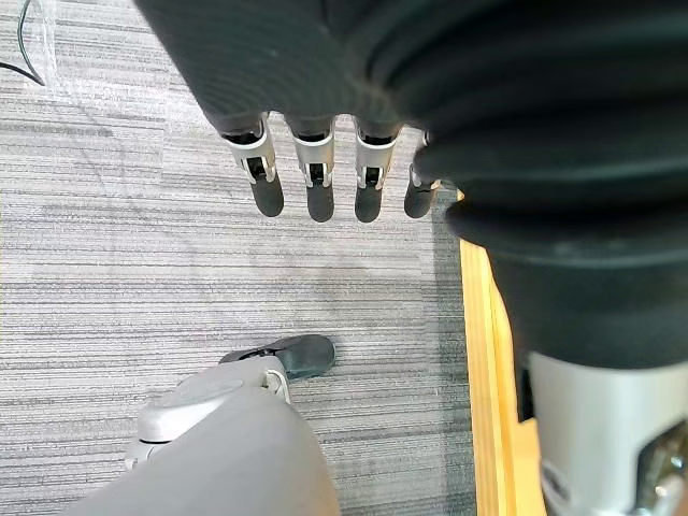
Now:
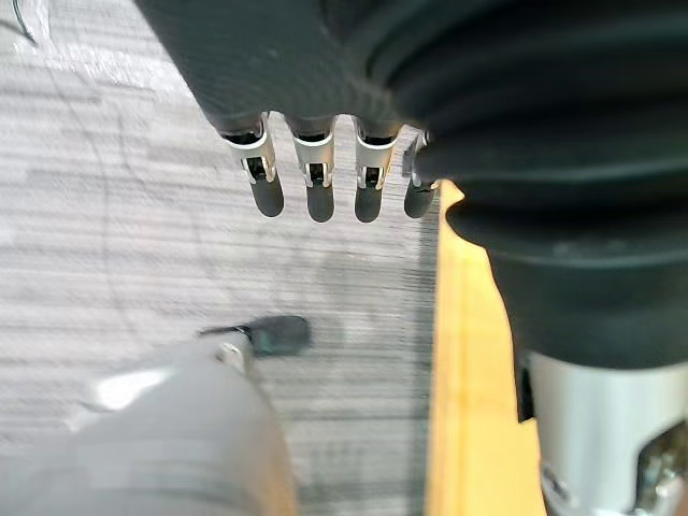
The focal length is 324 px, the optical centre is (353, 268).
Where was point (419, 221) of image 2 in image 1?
[433, 231]
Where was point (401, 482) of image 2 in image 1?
[437, 498]
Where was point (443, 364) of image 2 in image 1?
[477, 374]
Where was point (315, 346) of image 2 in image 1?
[339, 364]
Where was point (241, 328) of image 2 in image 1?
[266, 351]
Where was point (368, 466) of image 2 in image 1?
[402, 484]
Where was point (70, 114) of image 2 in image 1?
[78, 147]
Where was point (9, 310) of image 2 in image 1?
[29, 348]
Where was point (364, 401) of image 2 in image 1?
[393, 417]
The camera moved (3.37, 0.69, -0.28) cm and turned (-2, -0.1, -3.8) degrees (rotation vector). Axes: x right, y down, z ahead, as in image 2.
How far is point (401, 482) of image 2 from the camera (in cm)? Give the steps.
Same point in image 1: (437, 498)
Lens distortion: small
Without the rotation = (437, 498) rotated by (2, 0.1, 3.8) degrees = (421, 486)
Disparity in x = 421 − 401 = 20 px
Pixels from centre = 421 − 353 = 68 px
Depth = (focal length × move right − pixels from centre × move ahead) ÷ disparity = (324 × 3.37 − 68 × (-0.28)) ÷ 20 = (1091.88 − (-19.04)) ÷ 20 = 1110.92 ÷ 20 = 55.5 cm
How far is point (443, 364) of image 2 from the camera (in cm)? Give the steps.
Same point in image 1: (477, 374)
Lens distortion: small
Without the rotation = (477, 374) rotated by (2, 0.1, 3.8) degrees = (469, 370)
Disparity in x = 469 − 443 = 26 px
Pixels from centre = 469 − 353 = 116 px
Depth = (focal length × move right − pixels from centre × move ahead) ÷ disparity = (324 × 3.37 − 116 × (-0.28)) ÷ 26 = (1091.88 − (-32.48)) ÷ 26 = 1124.36 ÷ 26 = 43.2 cm
